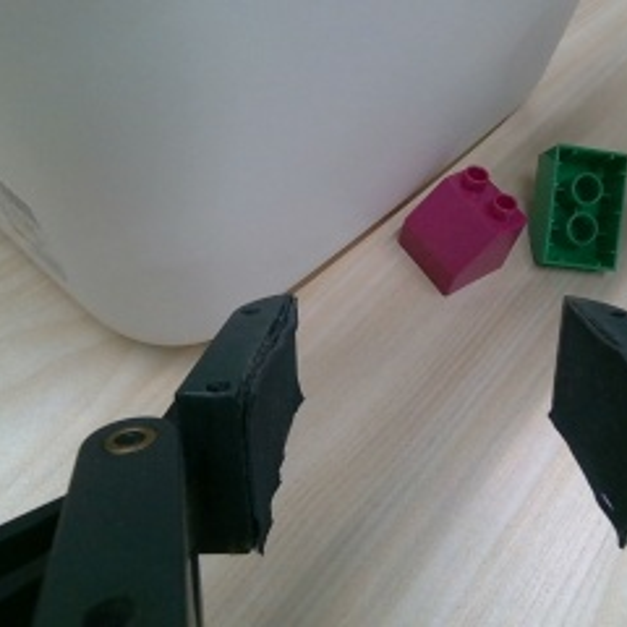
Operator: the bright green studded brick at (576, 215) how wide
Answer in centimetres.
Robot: About 3.5 cm.
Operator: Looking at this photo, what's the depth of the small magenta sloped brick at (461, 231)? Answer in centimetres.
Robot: About 20.9 cm.
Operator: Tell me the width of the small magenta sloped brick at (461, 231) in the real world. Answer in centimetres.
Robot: About 4.1 cm.
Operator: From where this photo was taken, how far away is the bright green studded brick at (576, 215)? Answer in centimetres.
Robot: About 23.0 cm.
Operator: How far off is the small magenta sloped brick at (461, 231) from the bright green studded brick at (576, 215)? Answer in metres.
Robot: About 0.055 m.
